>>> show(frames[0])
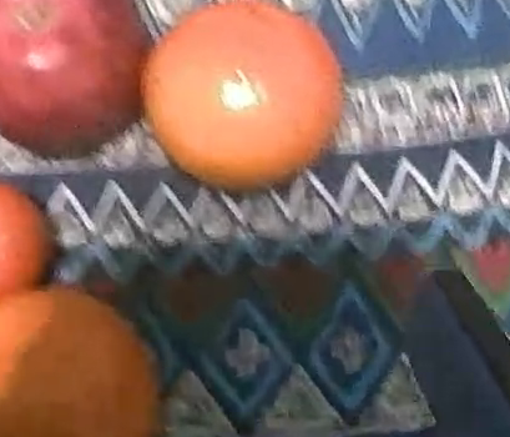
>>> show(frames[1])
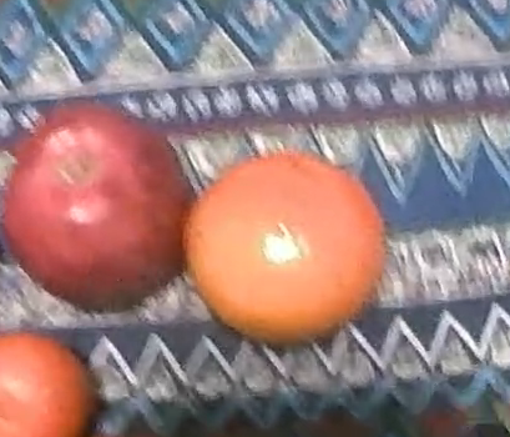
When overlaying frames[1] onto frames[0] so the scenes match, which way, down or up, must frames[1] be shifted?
up
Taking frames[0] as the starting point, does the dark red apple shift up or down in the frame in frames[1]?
down
